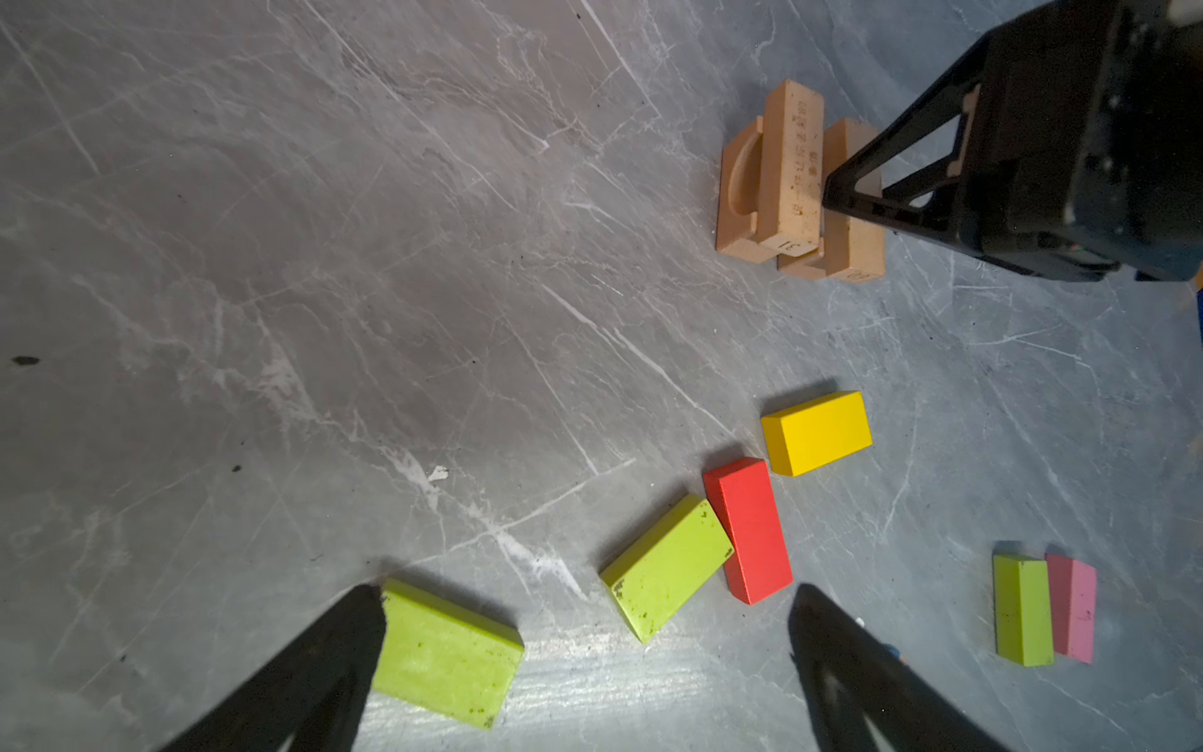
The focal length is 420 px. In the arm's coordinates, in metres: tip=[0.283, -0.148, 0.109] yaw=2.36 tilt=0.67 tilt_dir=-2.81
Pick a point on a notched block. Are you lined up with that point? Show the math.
Notched block: pixel (739, 188)
Spot straight below the gripper: (507, 521)
Gap right in the picture ≈ 0.119 m
Gap up in the picture ≈ 0.158 m
Picture right, in the arm's axes = (cos(yaw), sin(yaw)) = (cos(2.36), sin(2.36)) = (-0.710, 0.704)
Picture up, in the arm's axes = (-sin(yaw), cos(yaw)) = (-0.704, -0.710)
Move = gap right × picture right + gap up × picture up = 0.119 × (-0.710, 0.704) + 0.158 × (-0.704, -0.710) = (-0.196, -0.028) m
Goal = tip + move = (0.283, -0.148) + (-0.196, -0.028) = (0.087, -0.176) m
Length of the move = √((-0.196)² + (-0.028)²) = 0.198 m
Lined up (within 0.02 m)? 0.198 ≥ 0.02, so no
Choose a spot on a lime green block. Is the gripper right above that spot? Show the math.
Lime green block: pixel (449, 652)
Spot straight below the gripper: (507, 521)
Gap right in the picture ≈ -0.023 m
Gap up in the picture ≈ -0.041 m
Picture right, in the arm's axes = (cos(yaw), sin(yaw)) = (cos(2.36), sin(2.36)) = (-0.710, 0.704)
Picture up, in the arm's axes = (-sin(yaw), cos(yaw)) = (-0.704, -0.710)
Move = gap right × picture right + gap up × picture up = -0.023 × (-0.710, 0.704) + (-0.041) × (-0.704, -0.710) = (0.045, 0.013) m
Goal = tip + move = (0.283, -0.148) + (0.045, 0.013) = (0.328, -0.135) m
Length of the move = √(0.045² + 0.013²) = 0.047 m
Lined up (within 0.02 m)? 0.047 ≥ 0.02, so no
